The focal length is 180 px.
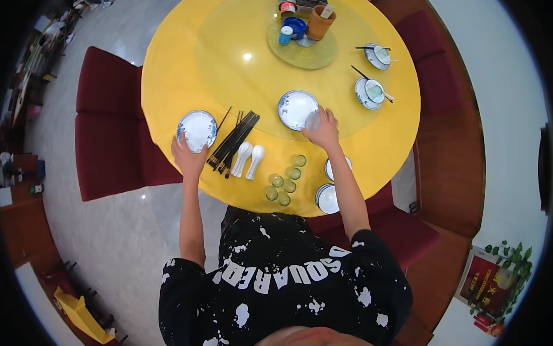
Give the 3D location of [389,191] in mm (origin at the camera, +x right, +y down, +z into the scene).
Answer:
(772, 131, 1071)

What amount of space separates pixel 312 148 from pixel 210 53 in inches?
24.25

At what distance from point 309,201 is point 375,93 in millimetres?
547

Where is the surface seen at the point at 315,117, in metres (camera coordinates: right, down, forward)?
(0.136, -0.194, 0.607)

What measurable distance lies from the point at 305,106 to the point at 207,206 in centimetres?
110.7

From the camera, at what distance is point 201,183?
678 millimetres

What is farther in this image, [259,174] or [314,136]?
[259,174]

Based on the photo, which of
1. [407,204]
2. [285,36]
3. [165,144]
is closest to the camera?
[285,36]

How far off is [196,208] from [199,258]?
14.5 cm

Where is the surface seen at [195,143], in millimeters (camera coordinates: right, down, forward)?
(-298, -108, 615)

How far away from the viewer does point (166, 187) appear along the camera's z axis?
1.399 metres

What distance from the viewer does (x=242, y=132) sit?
2.198 ft

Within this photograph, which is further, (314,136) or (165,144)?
(165,144)

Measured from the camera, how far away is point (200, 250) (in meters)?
0.431

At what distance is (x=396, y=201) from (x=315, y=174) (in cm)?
137.4

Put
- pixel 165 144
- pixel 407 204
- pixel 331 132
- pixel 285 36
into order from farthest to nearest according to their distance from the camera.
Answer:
1. pixel 407 204
2. pixel 165 144
3. pixel 285 36
4. pixel 331 132

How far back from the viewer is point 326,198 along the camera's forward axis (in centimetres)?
67.1

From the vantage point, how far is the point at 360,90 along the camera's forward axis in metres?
0.678

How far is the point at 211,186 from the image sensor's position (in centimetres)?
68.0

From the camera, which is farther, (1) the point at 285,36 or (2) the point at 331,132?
(1) the point at 285,36

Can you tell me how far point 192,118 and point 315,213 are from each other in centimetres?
61.1

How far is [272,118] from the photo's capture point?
0.679m

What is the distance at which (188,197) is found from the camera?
470mm
